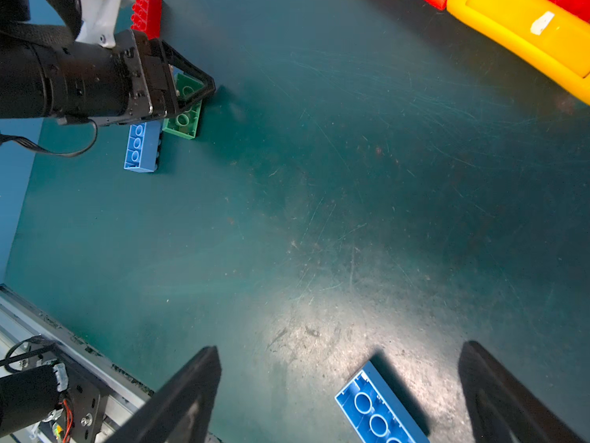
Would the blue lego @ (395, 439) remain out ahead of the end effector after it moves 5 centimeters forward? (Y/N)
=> N.
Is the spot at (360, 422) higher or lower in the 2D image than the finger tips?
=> The spot at (360, 422) is lower in the 2D image.
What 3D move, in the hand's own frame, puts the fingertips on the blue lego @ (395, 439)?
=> The gripper should go 48 millimeters to the right, 126 millimeters down and 35 millimeters forward.
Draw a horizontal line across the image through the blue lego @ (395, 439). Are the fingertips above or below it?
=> In the image, the fingertips are above the blue lego @ (395, 439).
